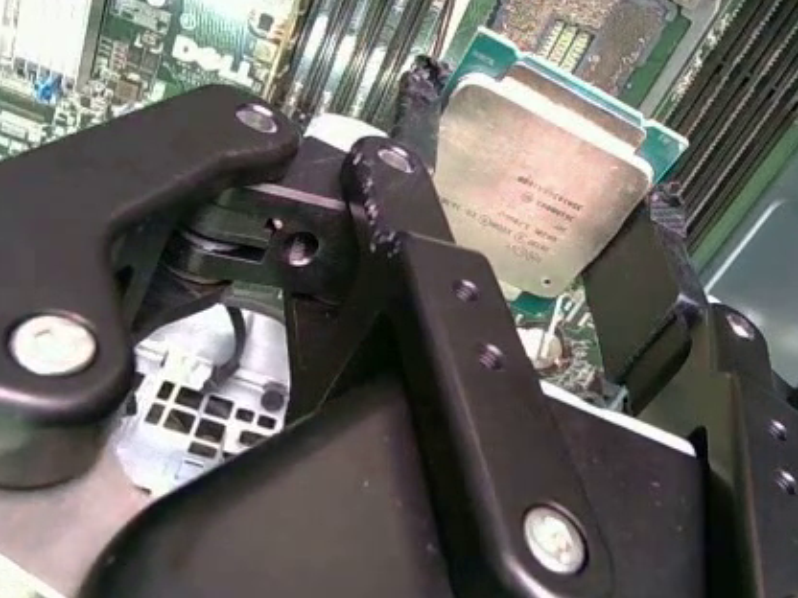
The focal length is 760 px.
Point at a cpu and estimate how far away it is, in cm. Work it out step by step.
Location: (549, 190)
Endpoints: (440, 120), (621, 226)
Size in pixels = √((621 − 440)² + (226 − 120)²) = 210 px
Actual size ≈ 4.1 cm
Depth = focal length × actual size / size in pixels = 760 × 4.1 / 210 = 14.8 cm
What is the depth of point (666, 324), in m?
0.13
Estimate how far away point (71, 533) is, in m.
0.06
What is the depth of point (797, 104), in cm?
25.0
